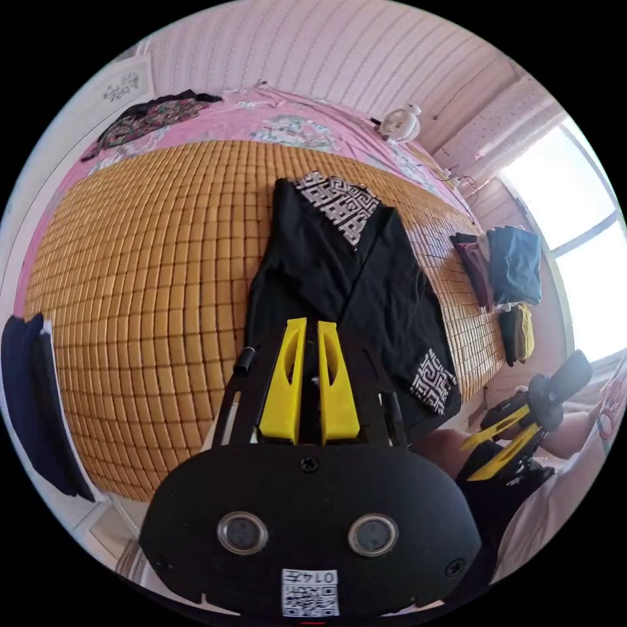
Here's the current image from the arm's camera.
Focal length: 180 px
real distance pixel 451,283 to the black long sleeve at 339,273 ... 397 millimetres
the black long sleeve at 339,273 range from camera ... 308 millimetres
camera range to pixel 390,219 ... 397 millimetres
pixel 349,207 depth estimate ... 363 millimetres
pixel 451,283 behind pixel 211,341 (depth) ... 243 millimetres
